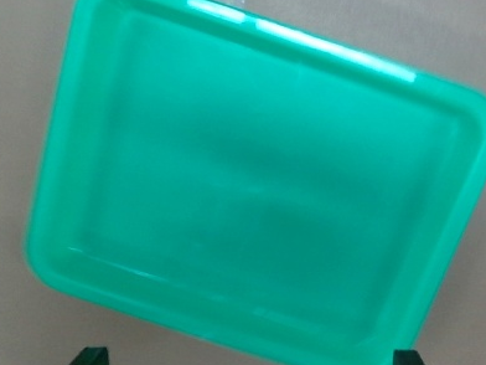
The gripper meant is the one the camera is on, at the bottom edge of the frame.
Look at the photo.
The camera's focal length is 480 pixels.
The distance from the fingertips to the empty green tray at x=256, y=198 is 252 mm.
